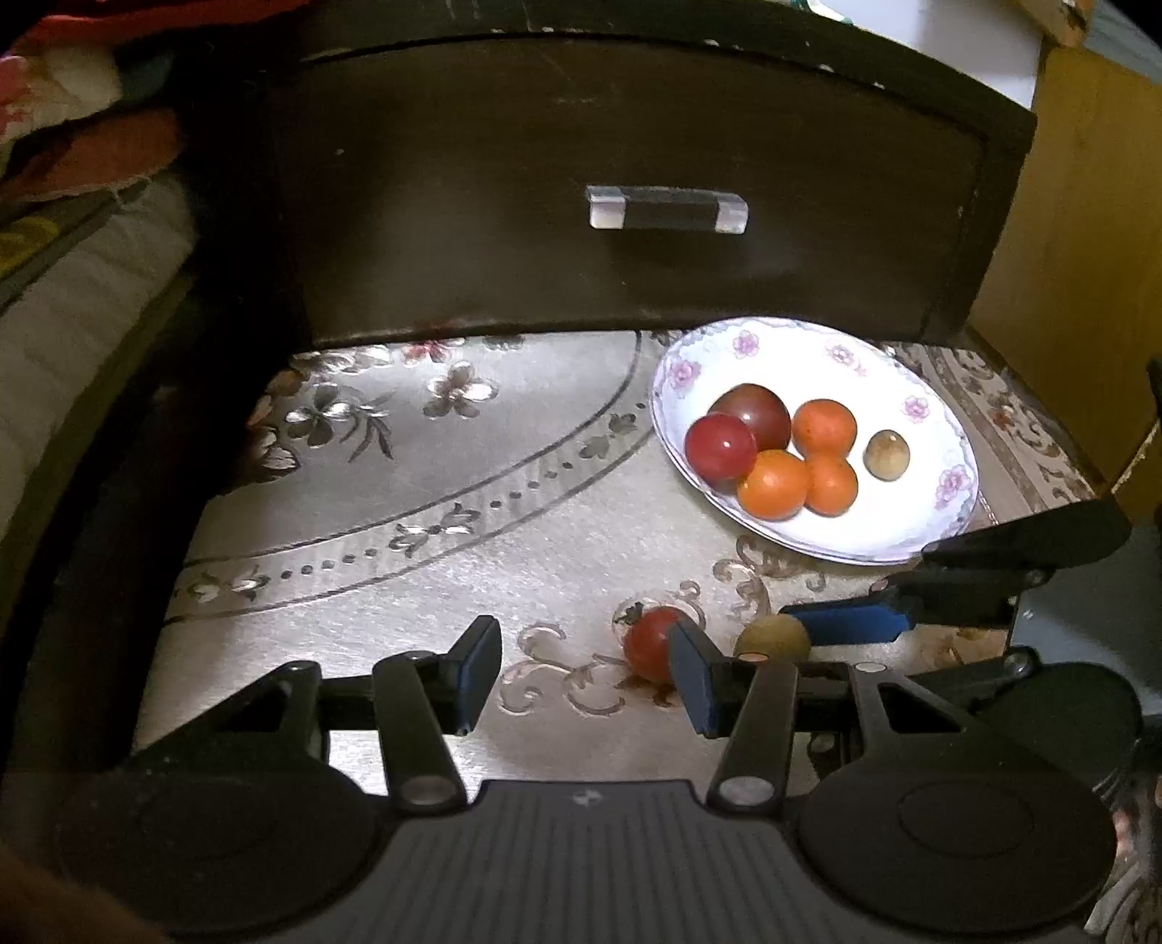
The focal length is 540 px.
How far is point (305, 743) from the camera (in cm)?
6.5
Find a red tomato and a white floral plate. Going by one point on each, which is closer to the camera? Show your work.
Red tomato: pixel (647, 650), depth ≈ 18.6 cm
White floral plate: pixel (805, 361), depth ≈ 31.2 cm
Compare the depths: 18.6 < 31.2
Closer to the camera: red tomato
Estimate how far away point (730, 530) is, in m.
0.248
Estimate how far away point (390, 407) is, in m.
0.292
